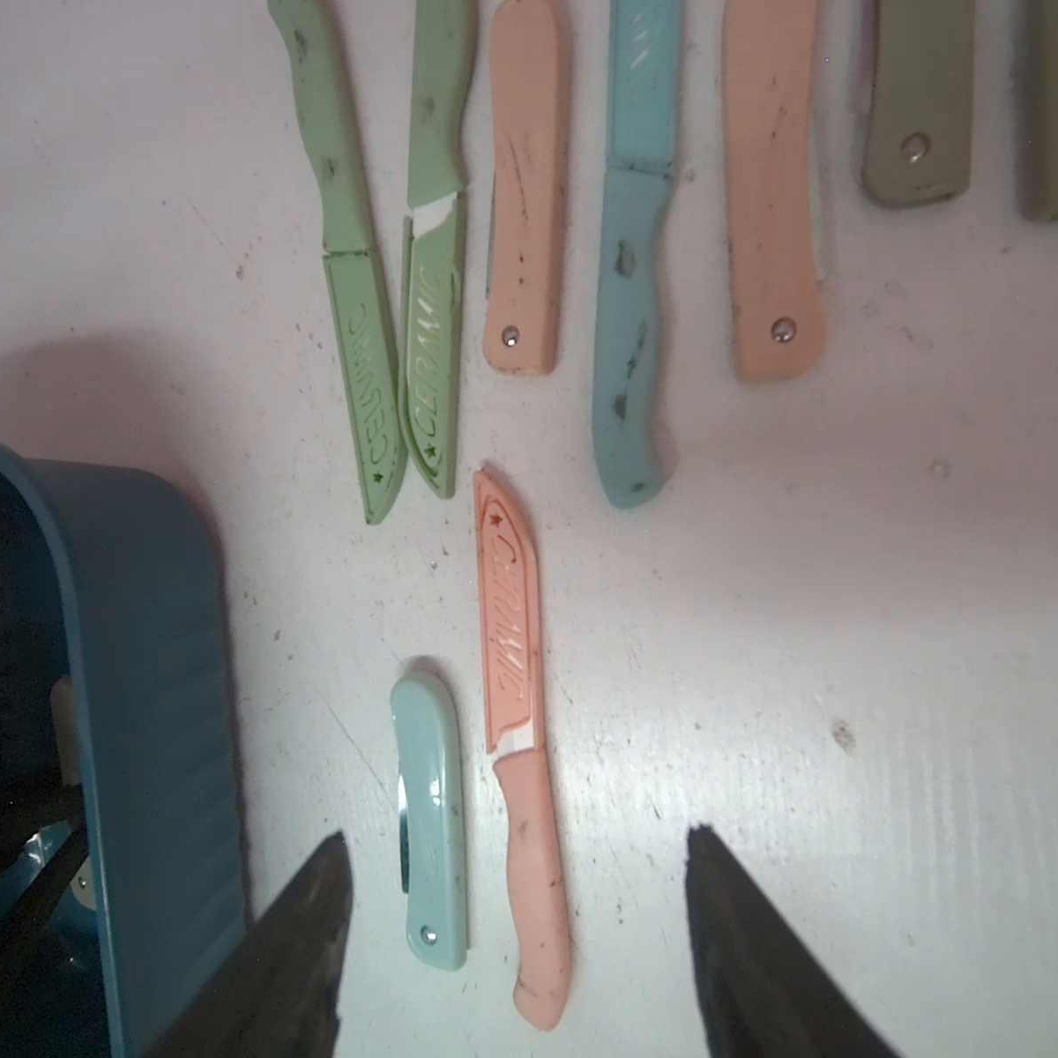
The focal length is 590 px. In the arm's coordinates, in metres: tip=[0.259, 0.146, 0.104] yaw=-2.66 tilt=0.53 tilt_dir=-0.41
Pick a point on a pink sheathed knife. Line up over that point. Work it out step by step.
Pink sheathed knife: at (511, 640)
Spot straight below the gripper: (639, 684)
Error right in the image ≈ -0.041 m
Error up in the image ≈ 0.011 m
Image right, in the arm's axes = (cos(yaw), sin(yaw)) = (cos(-2.66), sin(-2.66)) = (-0.886, -0.463)
Image up, in the arm's axes = (-sin(yaw), cos(yaw)) = (0.463, -0.886)
Move = error right × image right + error up × image up = -0.041 × (-0.886, -0.463) + 0.011 × (0.463, -0.886) = (0.041, 0.009) m
New position = tip + move = (0.259, 0.146) + (0.041, 0.009) = (0.300, 0.155) m
Length of the move = √(0.041² + 0.009²) = 0.042 m
Lined up to begin with (within 0.02 m)? 0.042 ≥ 0.02, so no
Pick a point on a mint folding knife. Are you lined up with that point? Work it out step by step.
Mint folding knife: at (429, 807)
Spot straight below the gripper: (639, 684)
Error right in the image ≈ -0.070 m
Error up in the image ≈ -0.046 m
Image right, in the arm's axes = (cos(yaw), sin(yaw)) = (cos(-2.66), sin(-2.66)) = (-0.886, -0.463)
Image up, in the arm's axes = (-sin(yaw), cos(yaw)) = (0.463, -0.886)
Move = error right × image right + error up × image up = -0.070 × (-0.886, -0.463) + (-0.046) × (0.463, -0.886) = (0.041, 0.073) m
New position = tip + move = (0.259, 0.146) + (0.041, 0.073) = (0.300, 0.219) m
Length of the move = √(0.041² + 0.073²) = 0.084 m
Lined up (within 0.02 m)? 0.084 ≥ 0.02, so no
